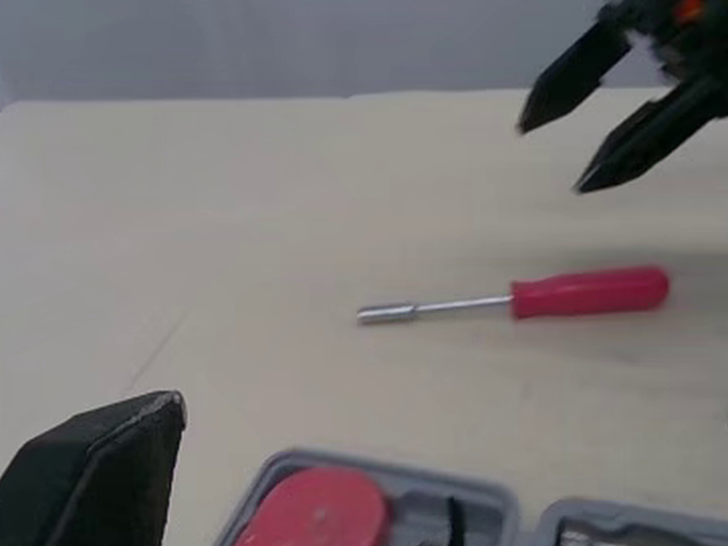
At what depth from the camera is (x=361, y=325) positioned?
45.4cm

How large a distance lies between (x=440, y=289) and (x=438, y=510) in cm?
16.9

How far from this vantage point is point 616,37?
393mm

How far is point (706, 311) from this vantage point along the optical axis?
0.412 m

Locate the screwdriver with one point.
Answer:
(541, 297)

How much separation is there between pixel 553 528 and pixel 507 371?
11.2cm

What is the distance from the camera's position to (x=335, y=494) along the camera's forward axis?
33.1 centimetres

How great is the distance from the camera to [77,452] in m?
0.073

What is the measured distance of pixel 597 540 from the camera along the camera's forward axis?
293mm

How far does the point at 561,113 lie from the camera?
1.423 ft

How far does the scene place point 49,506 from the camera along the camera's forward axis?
0.066m

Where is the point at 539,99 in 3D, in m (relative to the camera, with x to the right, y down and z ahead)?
(0.094, -0.092, 0.430)

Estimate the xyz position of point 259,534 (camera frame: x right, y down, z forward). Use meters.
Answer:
(-0.043, 0.108, 0.321)
